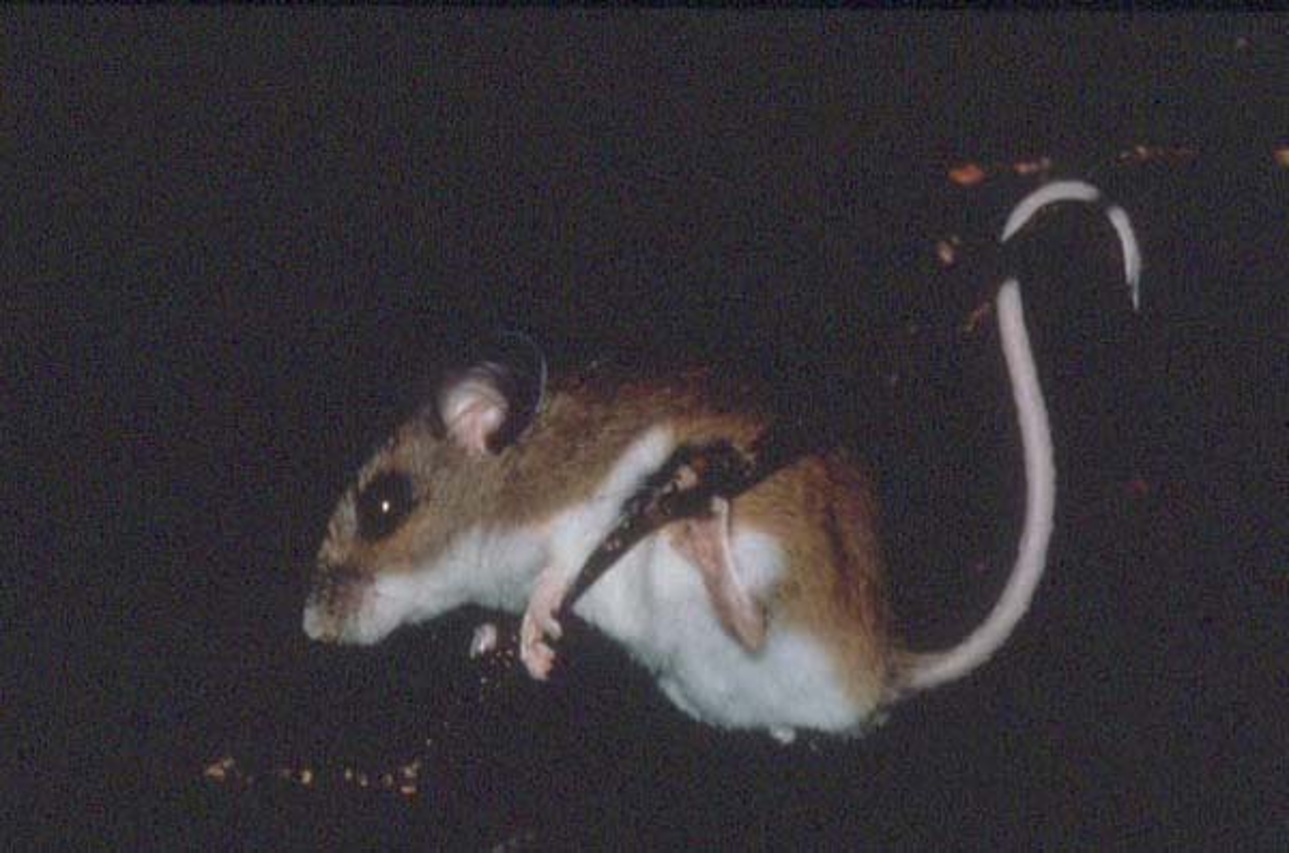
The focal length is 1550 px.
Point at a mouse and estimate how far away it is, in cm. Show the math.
Position in the image: (690, 581)
Edge pixels: (323, 542), (1051, 529)
Apparent size = sqrt((1051 - 323)^2 + (542 - 529)^2) = 728 px
Real size ≈ 10.3 cm
Depth = focal length * real size / apparent size = 1550 * 10.3 / 728 = 21.9 cm
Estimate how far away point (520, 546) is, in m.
0.228
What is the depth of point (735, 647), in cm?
21.4
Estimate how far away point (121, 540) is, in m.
0.243
